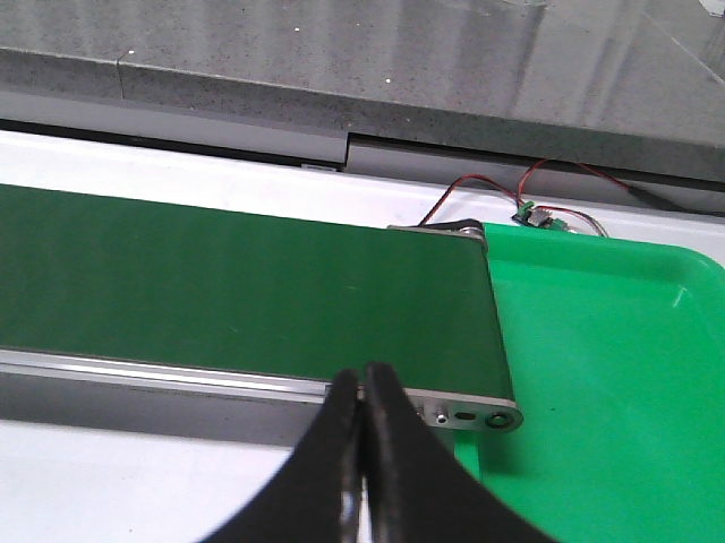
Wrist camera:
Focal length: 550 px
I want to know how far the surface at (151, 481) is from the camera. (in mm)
Roughly 331 millimetres.

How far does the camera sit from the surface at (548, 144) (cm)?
54.0 centimetres or so.

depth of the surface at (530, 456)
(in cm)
About 35.7 centimetres.

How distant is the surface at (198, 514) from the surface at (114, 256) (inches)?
My estimate is 6.7 inches.

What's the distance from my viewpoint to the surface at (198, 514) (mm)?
Looks like 320 millimetres.

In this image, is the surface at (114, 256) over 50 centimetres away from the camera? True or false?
false

